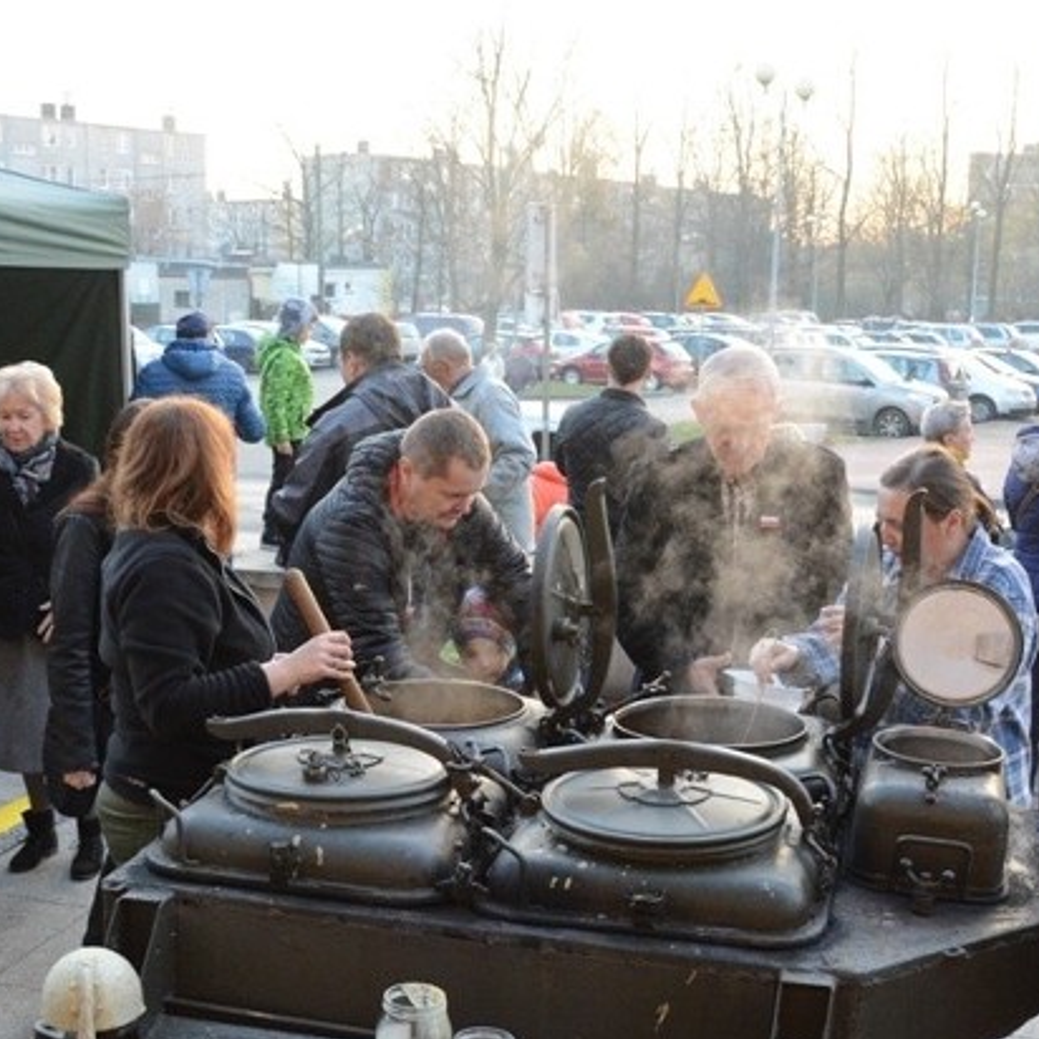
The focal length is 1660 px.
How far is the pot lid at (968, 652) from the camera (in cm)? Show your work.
Edge pixels: (893, 644), (1027, 644)
True span ≈ 24.7 cm
Apparent span = 1027 − 893 = 134 px
Distance from the camera = focal length × true span / apparent span = 1660 × 24.7 / 134 = 306.0 cm
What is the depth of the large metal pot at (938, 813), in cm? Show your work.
Edge pixels: (925, 726), (925, 903)
True span ≈ 29.6 cm
Apparent span = 903 − 726 = 177 px
Distance from the camera = focal length × true span / apparent span = 1660 × 29.6 / 177 = 277.6 cm
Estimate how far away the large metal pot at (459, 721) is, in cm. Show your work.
Edge pixels: (383, 681), (531, 749)
True span ≈ 34.1 cm
Apparent span = √((531 − 383)² + (749 − 681)²) = 163 px
Distance from the camera = focal length × true span / apparent span = 1660 × 34.1 / 163 = 347.3 cm
